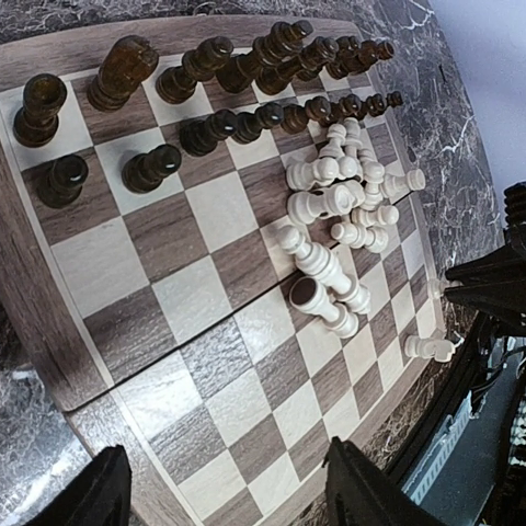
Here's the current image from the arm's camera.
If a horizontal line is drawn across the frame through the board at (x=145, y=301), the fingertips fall below it.
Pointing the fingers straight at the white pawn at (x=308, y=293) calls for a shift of 40 millimeters right and 2 millimeters up.
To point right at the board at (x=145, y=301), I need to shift 32 millimeters left and 14 millimeters up.
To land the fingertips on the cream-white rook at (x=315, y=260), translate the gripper 43 millimeters right, 17 millimeters up and 101 millimeters forward.
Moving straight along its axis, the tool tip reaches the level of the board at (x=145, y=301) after 65 millimeters.
